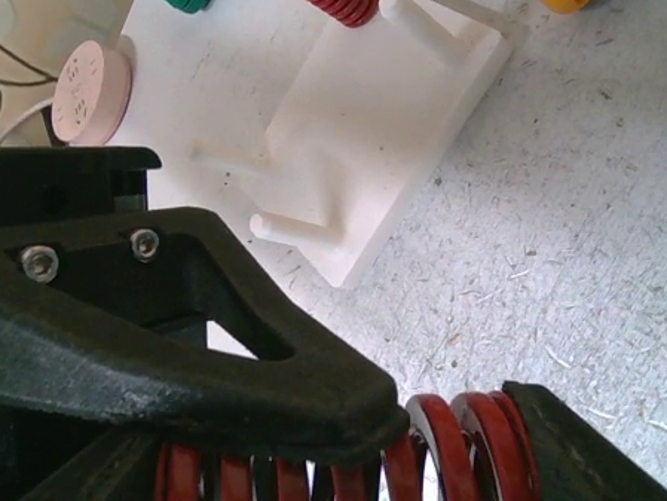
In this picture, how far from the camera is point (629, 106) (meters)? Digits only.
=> 0.249
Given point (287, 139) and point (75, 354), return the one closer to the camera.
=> point (75, 354)
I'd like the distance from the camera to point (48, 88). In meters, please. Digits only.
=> 0.644
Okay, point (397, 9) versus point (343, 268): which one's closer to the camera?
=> point (397, 9)
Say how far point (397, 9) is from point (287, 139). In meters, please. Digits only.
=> 0.131
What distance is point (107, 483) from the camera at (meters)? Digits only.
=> 0.066
